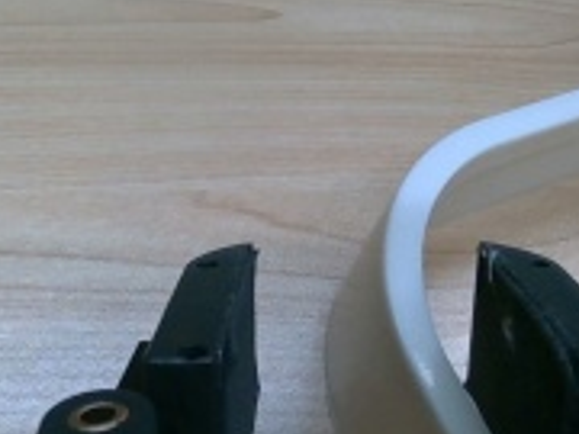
[INFO] point 455,17 vs point 184,223 closest: point 184,223
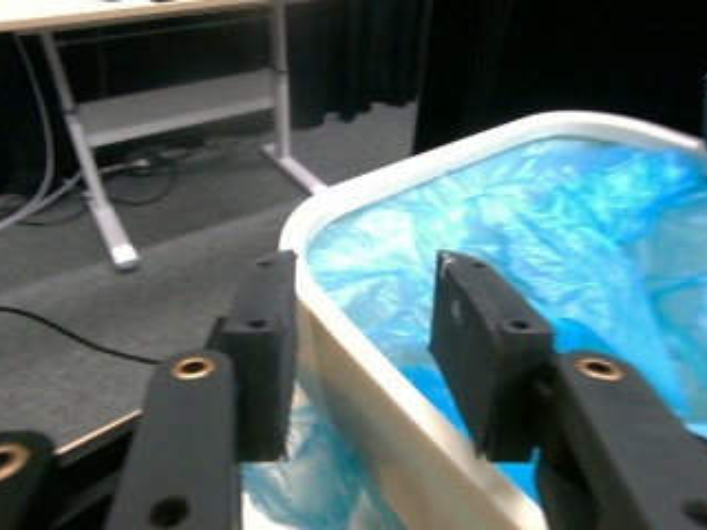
[INFO] point 133,153 vs point 498,400 closest: point 498,400
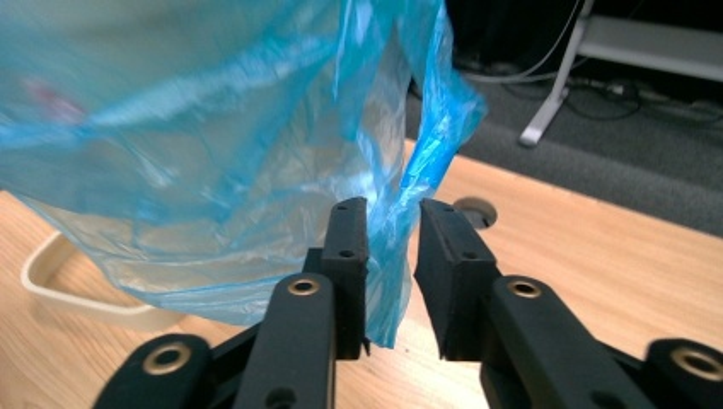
[INFO] point 503,130 vs point 447,254 closest: point 447,254
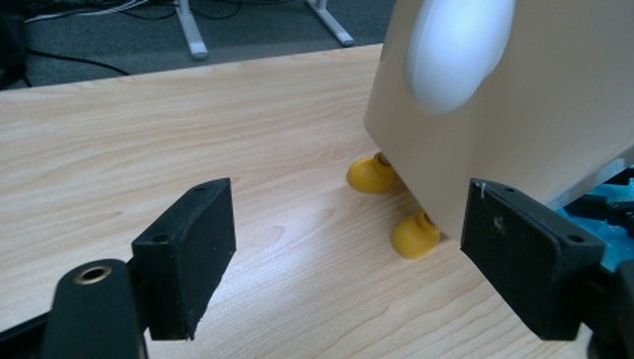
[INFO] point 97,196 vs point 235,147 closest: point 97,196
